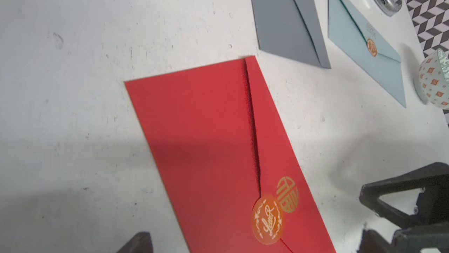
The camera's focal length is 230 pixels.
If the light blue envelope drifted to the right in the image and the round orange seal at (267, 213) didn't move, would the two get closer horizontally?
no
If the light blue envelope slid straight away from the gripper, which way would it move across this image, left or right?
right
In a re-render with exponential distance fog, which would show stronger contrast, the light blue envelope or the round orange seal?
the round orange seal
